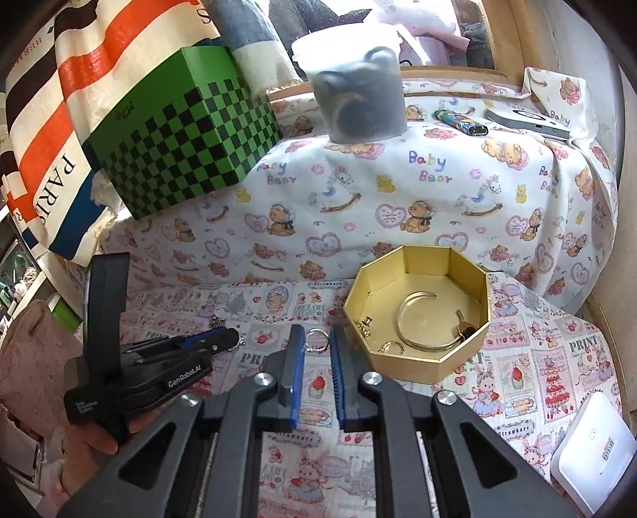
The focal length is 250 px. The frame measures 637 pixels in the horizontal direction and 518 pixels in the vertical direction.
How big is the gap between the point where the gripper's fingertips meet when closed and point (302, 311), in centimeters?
12.6

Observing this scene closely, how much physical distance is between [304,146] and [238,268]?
0.176m

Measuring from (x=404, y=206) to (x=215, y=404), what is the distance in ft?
0.661

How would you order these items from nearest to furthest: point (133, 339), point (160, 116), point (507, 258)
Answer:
point (160, 116)
point (507, 258)
point (133, 339)

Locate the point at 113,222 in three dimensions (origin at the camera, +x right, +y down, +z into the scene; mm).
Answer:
(-338, -77, 296)

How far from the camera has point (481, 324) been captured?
0.547ft

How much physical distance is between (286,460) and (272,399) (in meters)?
0.125

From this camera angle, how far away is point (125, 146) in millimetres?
164

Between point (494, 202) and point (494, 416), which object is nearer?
point (494, 416)

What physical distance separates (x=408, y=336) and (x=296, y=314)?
11.6cm

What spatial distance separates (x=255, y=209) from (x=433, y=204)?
0.167 meters

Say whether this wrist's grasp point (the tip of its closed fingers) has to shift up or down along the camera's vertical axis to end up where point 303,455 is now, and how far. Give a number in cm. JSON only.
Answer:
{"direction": "down", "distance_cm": 10.4}

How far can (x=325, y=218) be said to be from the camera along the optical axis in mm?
227

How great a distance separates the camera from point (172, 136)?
15.8 centimetres

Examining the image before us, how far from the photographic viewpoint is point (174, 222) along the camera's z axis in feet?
0.848

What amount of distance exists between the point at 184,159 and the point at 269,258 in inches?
5.79

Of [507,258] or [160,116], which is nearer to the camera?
[160,116]

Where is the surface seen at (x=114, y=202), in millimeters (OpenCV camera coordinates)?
(-304, -99, 261)

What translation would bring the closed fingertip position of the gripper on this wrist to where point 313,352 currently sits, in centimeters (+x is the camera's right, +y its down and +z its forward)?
(-0.4, 4.0, 8.5)

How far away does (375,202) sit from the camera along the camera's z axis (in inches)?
8.10

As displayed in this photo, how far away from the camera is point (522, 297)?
0.190 m

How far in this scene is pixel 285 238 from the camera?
0.250 meters

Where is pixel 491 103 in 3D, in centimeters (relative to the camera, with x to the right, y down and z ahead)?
(20.7, -19.6, 18.2)

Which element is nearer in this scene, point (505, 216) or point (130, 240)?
point (505, 216)

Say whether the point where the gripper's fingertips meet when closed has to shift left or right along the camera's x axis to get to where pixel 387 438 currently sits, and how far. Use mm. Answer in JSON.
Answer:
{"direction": "right", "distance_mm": 18}

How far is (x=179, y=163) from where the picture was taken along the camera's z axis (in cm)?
17.9

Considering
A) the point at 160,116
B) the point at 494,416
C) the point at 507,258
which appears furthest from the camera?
the point at 507,258
